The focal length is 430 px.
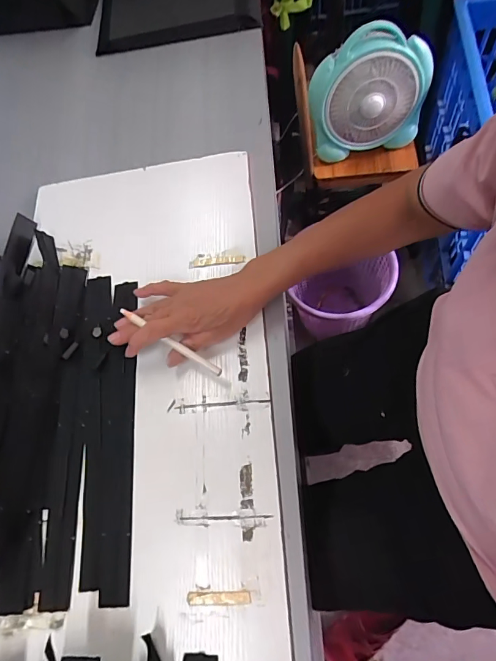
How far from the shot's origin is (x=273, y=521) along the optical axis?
418 millimetres

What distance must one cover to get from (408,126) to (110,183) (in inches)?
25.71

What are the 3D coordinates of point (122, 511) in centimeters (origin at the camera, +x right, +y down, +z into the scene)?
(-12.9, 18.6, 43.9)

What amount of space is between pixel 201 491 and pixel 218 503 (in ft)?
0.069

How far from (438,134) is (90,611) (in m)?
1.175

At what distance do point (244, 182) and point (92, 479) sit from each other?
462mm

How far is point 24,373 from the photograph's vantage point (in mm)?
473

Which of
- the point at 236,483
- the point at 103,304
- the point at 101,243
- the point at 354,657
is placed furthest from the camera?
the point at 354,657

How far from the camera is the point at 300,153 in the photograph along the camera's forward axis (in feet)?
4.458

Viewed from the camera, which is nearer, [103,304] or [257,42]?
[103,304]

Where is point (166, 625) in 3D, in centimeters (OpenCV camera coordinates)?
(-7.6, 27.3, 39.6)

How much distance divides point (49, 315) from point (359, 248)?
0.372m

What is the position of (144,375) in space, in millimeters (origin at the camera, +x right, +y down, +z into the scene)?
(-120, 52, 497)

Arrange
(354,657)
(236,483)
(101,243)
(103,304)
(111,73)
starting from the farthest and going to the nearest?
1. (354,657)
2. (111,73)
3. (101,243)
4. (103,304)
5. (236,483)

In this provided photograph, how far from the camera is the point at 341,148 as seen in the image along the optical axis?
942 mm

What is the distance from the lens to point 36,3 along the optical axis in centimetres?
75.4

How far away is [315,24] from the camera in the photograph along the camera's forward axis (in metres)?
1.589

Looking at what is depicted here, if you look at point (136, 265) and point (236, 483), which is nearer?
point (236, 483)

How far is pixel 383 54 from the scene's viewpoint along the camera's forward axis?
80.0cm

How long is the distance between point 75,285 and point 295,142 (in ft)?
3.280

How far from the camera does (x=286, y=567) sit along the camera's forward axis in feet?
1.319

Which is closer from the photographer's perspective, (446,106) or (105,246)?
(105,246)

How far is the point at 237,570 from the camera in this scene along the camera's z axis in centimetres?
40.4
